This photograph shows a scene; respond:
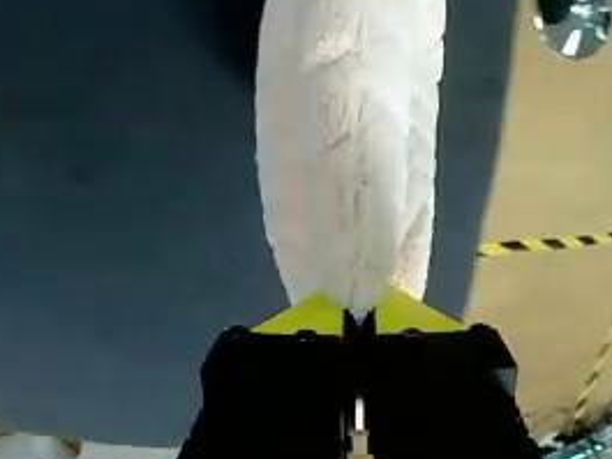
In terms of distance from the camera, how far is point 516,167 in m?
1.310

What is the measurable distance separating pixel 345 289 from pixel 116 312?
42.1 centimetres

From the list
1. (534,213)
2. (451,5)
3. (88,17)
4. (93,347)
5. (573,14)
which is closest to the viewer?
(88,17)

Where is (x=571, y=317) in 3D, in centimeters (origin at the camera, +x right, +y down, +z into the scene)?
(95.7, 37.2, 160.3)

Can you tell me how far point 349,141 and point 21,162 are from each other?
39.6 cm

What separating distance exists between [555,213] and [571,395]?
3.077 feet

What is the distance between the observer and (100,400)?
1.654 feet

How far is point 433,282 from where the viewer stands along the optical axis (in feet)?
1.731

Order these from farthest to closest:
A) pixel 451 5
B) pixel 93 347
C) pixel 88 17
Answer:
pixel 93 347, pixel 451 5, pixel 88 17

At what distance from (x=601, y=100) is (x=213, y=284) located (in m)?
1.377

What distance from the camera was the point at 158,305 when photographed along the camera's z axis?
471 mm

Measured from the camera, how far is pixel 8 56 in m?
0.352

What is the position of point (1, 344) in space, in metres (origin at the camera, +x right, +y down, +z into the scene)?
(-0.337, 0.147, 0.457)

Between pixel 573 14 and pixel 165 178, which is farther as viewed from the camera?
pixel 573 14

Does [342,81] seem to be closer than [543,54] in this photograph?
Yes

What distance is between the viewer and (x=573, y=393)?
70.33 inches

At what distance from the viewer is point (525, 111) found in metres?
1.250

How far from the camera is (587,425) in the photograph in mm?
1929

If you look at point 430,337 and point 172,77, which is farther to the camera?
point 172,77

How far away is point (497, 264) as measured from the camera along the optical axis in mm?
1427

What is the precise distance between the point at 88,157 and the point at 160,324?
0.590ft

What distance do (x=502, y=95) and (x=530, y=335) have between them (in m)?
1.368

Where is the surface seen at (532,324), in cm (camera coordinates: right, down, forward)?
(76.9, 36.5, 156.1)
